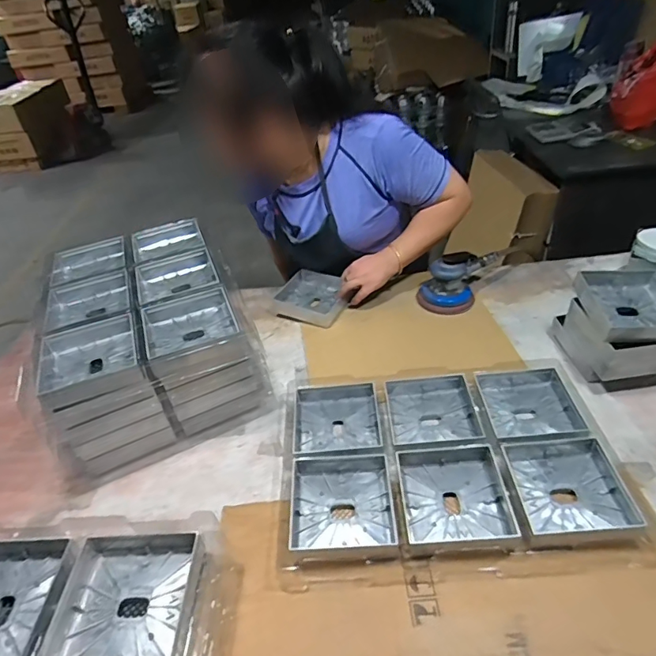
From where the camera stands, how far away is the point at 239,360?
0.74m

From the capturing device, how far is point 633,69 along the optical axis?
214.3 cm

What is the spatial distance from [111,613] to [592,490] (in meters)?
0.61

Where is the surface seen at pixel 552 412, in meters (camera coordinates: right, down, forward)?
(0.361, 0.135, 0.782)

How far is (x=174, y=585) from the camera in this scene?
53.4 cm

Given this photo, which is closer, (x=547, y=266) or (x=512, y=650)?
(x=512, y=650)

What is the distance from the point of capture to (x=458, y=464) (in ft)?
2.30

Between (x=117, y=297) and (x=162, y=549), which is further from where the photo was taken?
(x=117, y=297)

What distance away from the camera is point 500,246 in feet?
6.07

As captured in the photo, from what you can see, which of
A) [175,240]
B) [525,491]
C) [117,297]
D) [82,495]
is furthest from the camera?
[175,240]

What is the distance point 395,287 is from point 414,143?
0.31 metres

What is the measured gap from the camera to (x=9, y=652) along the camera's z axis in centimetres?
50.2

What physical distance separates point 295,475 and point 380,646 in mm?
244

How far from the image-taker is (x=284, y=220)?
1.06 metres

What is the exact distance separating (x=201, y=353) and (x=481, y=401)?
0.45m

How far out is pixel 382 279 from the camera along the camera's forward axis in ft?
3.44

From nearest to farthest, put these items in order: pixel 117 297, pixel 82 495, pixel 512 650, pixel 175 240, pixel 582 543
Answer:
1. pixel 512 650
2. pixel 582 543
3. pixel 82 495
4. pixel 117 297
5. pixel 175 240

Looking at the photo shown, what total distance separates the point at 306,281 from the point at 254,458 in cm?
53.2

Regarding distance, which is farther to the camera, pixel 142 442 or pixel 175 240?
pixel 175 240

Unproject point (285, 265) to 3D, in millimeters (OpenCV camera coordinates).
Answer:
(-122, -180, 1405)

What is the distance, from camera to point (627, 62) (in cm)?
223.3

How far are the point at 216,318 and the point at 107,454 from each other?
27.1cm

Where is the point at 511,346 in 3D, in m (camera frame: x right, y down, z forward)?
(0.360, 0.036, 0.950)
